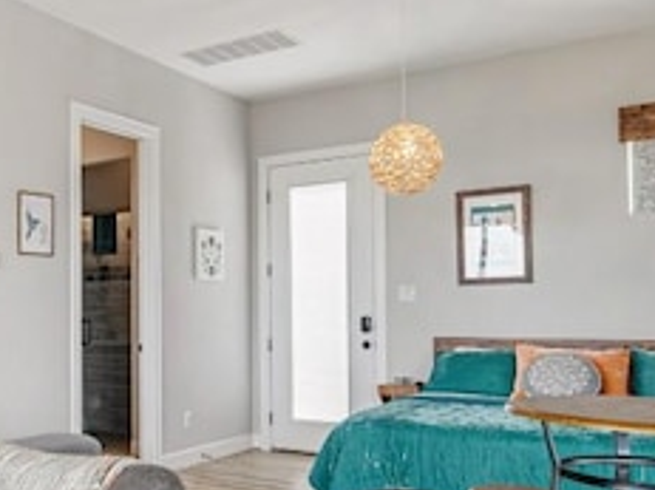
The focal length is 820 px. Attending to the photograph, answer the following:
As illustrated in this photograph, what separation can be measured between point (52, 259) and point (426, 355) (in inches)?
114

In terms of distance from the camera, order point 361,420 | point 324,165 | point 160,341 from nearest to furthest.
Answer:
point 361,420
point 160,341
point 324,165

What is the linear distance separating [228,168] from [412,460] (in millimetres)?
3135

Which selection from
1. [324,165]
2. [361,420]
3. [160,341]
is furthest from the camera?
[324,165]

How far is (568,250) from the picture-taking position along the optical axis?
610 cm

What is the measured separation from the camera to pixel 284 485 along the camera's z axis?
5.48 meters

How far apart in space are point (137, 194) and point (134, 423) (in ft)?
5.32

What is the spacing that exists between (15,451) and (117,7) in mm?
3256

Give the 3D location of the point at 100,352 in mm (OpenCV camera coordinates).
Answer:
(-1994, 947, 6953)

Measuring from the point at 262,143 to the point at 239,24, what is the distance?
186 centimetres

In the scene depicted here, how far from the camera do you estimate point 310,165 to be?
6.82 meters

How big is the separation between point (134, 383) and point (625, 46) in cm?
384

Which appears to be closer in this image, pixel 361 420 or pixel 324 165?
pixel 361 420

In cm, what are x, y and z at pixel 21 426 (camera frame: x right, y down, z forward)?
(-170, 101, 427)

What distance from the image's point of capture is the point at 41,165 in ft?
15.1

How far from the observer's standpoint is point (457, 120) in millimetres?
6405

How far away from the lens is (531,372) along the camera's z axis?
5286mm

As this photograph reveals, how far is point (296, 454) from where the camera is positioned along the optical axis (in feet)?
21.5

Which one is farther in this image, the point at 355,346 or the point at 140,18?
the point at 355,346

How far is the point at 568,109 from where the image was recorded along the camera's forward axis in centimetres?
617

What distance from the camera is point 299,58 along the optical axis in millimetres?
5944

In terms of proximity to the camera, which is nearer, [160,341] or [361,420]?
[361,420]

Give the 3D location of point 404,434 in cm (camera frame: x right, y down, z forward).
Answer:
(35, 99, 442)
